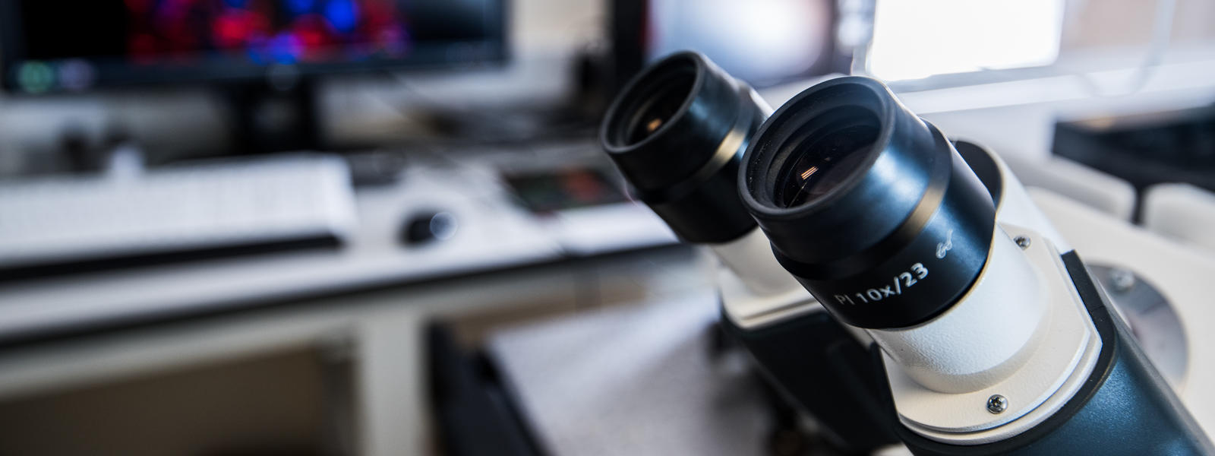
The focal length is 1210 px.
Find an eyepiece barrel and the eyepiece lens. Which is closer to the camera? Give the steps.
Eyepiece barrel: pixel (868, 204), depth: about 25.5 cm
Eyepiece lens: pixel (825, 157), depth: about 29.9 cm
Compare the depths: 25.5 < 29.9
Closer to the camera: eyepiece barrel
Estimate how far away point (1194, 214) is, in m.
0.389
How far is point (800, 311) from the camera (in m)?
0.357
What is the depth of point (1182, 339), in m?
0.359
